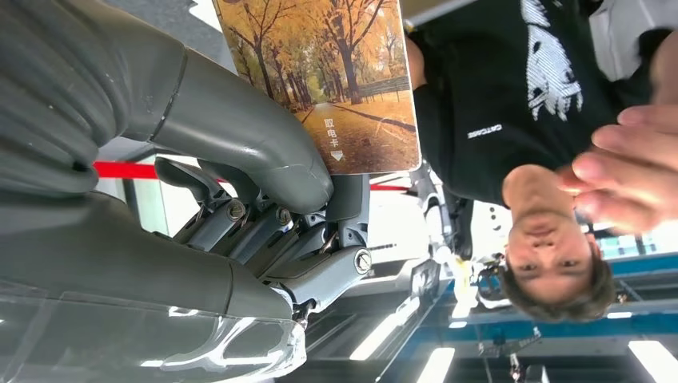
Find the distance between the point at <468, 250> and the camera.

Approx. 1.85 m

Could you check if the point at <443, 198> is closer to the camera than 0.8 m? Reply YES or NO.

NO

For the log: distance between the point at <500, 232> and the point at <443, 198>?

Approx. 0.34 m

